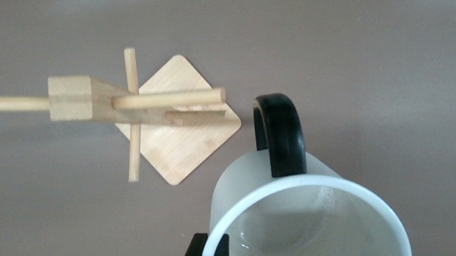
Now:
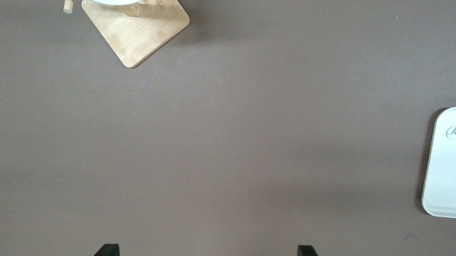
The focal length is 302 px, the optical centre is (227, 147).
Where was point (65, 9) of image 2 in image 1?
[132, 178]
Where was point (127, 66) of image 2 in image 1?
[171, 183]
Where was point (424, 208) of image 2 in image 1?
out of view
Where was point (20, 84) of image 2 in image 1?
[41, 215]
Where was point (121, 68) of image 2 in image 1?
[165, 187]
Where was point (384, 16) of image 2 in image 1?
out of view
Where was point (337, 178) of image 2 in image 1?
out of view
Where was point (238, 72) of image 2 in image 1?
hidden
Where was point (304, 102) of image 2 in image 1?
hidden
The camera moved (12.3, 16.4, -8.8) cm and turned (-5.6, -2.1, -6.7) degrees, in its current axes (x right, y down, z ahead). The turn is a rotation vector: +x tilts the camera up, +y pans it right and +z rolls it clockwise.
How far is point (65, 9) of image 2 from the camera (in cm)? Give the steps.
In image 1: (132, 178)
Lens distortion: small
Without the rotation = (132, 178) rotated by (5.6, 2.1, 6.7) degrees = (143, 138)
Parallax in y = 138 - 9 = 129 px
Pixels from centre = 138 - 147 = -9 px
Depth = (focal length * move down - pixels from centre * move ahead) / parallax = (302 * 16.4 - (-9) * (-8.8)) / 129 = (4952.8 - 79.2) / 129 = 4873.6 / 129 = 37.8 cm
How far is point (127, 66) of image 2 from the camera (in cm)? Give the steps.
In image 1: (171, 183)
Lens distortion: small
Without the rotation = (171, 183) rotated by (5.6, 2.1, 6.7) degrees = (181, 147)
Parallax in y = 147 - 66 = 81 px
Pixels from centre = 147 - 147 = 0 px
Depth = (focal length * move down - pixels from centre * move ahead) / parallax = (302 * 16.4 - 0 * (-8.8)) / 81 = (4952.8 - 0) / 81 = 4952.8 / 81 = 61.1 cm
